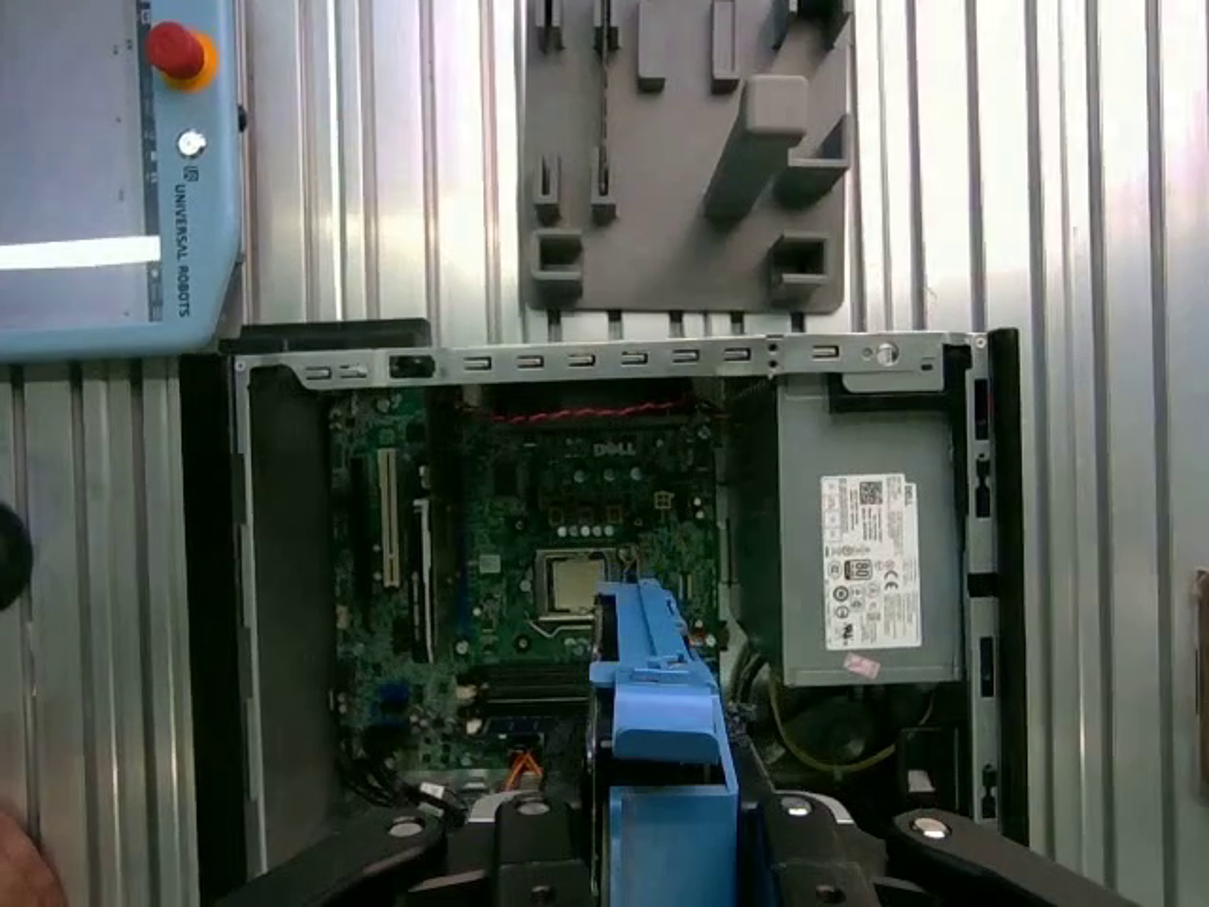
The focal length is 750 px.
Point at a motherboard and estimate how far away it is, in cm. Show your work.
Position in the image: (484, 518)
Endpoints: (335, 587), (719, 581)
Apparent span = √((719 - 335)² + (587 - 581)²) = 384 px
True span ≈ 24.3 cm
Depth = focal length × true span / apparent span = 750 × 24.3 / 384 = 47.5 cm
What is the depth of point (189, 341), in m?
0.45
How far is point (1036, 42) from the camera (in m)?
0.48
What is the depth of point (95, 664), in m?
0.49
